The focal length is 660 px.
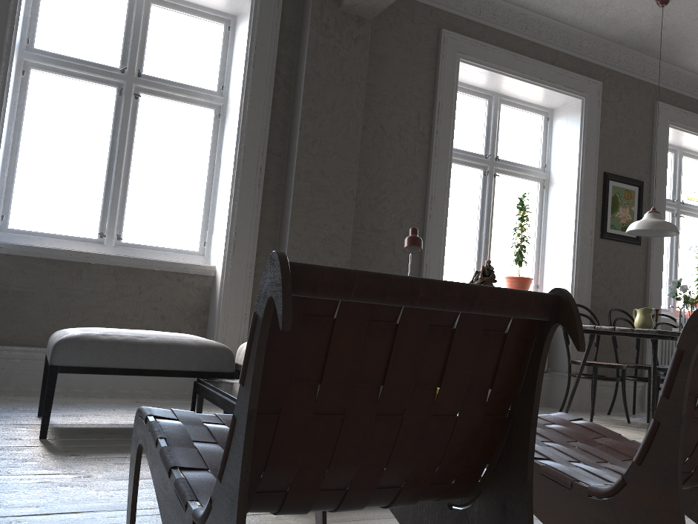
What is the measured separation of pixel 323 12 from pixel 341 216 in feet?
4.64

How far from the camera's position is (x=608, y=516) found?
136 cm

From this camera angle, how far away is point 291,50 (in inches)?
183

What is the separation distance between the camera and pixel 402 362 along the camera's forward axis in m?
1.01

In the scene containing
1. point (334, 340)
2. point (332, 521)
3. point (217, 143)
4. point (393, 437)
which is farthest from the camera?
point (217, 143)

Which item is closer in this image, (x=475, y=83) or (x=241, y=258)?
(x=241, y=258)

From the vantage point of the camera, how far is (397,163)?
16.4 feet

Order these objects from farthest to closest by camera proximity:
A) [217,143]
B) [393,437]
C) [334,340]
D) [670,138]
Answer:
[670,138]
[217,143]
[393,437]
[334,340]

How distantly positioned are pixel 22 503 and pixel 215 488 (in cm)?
136

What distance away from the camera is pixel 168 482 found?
1249mm

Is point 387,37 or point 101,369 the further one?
point 387,37

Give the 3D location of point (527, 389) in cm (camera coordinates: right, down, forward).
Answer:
(30, 21, 110)

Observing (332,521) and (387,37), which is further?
(387,37)

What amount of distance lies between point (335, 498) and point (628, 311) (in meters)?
5.57

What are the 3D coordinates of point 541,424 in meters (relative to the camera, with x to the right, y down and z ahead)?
(0.60, 0.51, 2.03)

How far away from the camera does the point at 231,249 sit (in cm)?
439

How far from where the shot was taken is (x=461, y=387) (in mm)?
1072

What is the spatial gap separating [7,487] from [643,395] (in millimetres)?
5429

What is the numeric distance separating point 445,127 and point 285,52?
1.38 meters

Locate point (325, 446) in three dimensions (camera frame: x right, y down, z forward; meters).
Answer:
(-0.04, 0.28, 1.01)

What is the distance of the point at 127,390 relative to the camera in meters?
4.29

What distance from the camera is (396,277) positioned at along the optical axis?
3.04 ft

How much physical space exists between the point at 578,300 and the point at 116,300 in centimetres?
379
